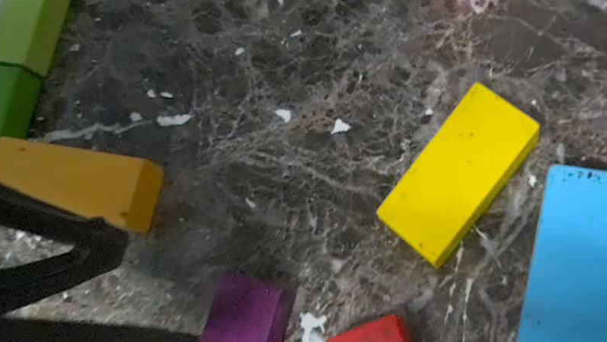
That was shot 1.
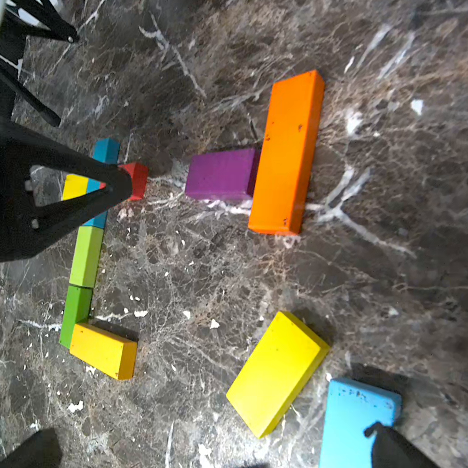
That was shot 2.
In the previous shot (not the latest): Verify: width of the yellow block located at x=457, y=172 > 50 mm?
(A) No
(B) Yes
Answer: A
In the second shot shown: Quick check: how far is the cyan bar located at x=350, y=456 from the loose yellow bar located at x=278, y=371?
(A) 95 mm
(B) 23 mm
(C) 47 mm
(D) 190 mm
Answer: C
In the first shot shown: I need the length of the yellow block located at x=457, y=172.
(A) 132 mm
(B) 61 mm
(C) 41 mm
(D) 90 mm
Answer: B
